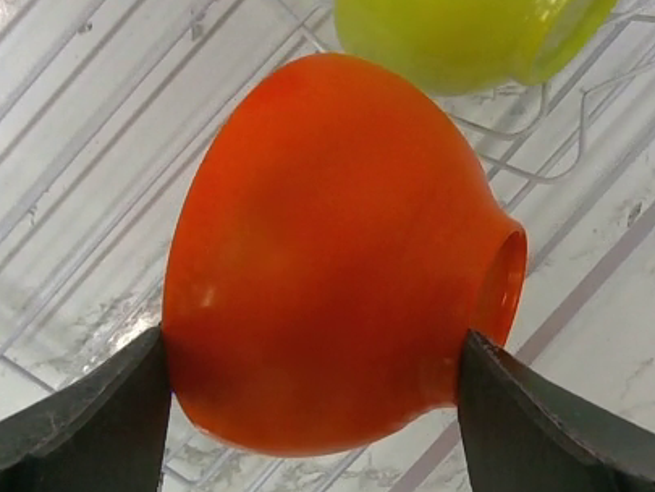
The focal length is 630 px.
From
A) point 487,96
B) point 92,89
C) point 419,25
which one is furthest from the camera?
point 487,96

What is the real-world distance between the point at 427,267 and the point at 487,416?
34 mm

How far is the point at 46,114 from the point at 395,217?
0.198 metres

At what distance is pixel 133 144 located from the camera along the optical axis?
27.9 cm

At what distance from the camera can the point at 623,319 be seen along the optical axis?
35.9 cm

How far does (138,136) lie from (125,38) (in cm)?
4.2

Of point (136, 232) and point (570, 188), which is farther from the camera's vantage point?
point (570, 188)

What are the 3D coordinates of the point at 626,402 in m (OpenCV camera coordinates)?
(0.178, 0.093, 0.373)

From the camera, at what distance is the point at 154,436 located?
0.126m

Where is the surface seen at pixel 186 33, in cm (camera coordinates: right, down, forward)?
(-6.1, -9.2, 27.4)

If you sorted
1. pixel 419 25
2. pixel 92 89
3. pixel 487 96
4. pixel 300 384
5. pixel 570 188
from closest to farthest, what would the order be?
pixel 300 384 → pixel 419 25 → pixel 92 89 → pixel 487 96 → pixel 570 188

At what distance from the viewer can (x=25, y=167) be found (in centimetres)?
27.1

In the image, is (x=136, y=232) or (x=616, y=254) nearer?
(x=136, y=232)

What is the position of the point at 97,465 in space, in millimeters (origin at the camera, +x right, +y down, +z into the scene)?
(-35, 33, 94)

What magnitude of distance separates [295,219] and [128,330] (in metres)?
0.195

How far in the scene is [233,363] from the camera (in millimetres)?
128

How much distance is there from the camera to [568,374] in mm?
359

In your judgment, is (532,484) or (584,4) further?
(584,4)

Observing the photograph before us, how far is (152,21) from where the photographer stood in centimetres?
27.0

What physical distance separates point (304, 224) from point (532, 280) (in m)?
0.243

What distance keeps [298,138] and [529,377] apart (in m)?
0.066

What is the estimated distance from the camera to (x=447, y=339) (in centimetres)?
13.9

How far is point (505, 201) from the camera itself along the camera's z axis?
0.327 m
